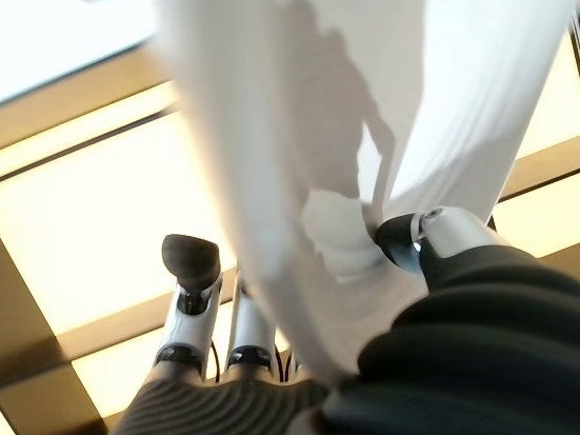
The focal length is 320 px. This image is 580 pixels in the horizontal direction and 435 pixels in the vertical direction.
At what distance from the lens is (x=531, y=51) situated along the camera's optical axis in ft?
0.42

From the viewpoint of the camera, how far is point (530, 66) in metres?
0.13

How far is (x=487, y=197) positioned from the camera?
0.472ft

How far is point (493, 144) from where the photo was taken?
0.459ft

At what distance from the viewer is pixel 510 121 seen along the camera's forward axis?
0.452ft

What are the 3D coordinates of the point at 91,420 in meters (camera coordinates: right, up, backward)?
(-0.278, -0.284, -0.447)

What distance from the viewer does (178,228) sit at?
1.304 feet

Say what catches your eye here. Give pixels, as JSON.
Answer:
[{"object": "plate", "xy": [310, 113]}]

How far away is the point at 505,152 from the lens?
142 mm

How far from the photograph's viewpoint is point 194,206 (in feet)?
1.28
